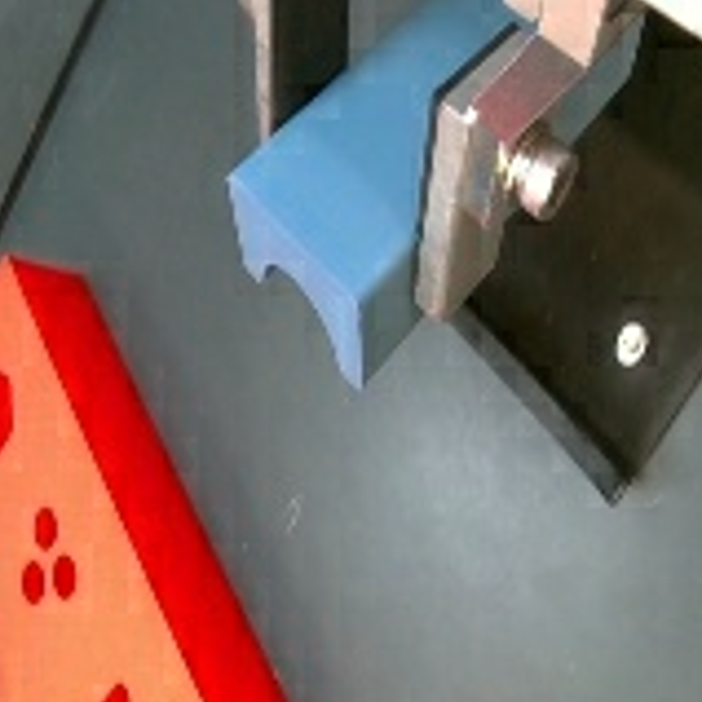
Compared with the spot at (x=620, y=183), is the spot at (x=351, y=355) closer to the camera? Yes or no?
yes
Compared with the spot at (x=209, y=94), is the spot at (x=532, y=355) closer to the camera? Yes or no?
yes
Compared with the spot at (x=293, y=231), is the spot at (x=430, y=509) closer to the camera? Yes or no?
no
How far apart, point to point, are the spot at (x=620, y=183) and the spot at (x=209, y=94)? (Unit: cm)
about 20.0 centimeters
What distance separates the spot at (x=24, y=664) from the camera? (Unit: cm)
about 31.1 centimeters
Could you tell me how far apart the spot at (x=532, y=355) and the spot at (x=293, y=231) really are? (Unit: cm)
about 15.1 centimeters
